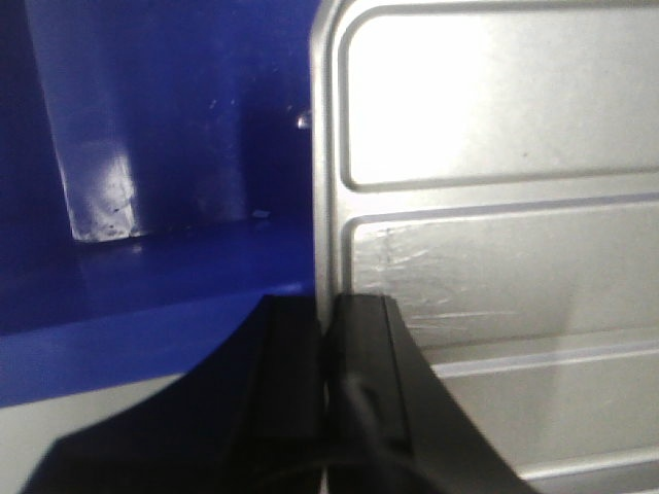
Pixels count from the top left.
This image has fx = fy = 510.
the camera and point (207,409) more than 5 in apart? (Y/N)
N

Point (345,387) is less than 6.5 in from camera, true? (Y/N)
Y

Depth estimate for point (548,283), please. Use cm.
It's about 12.8 cm away.

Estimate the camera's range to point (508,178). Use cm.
Point (508,178) sits about 11.8 cm away.

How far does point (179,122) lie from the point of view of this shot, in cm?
Roughly 29.9 cm from the viewpoint.

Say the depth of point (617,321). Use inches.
I'd say 5.2 in.

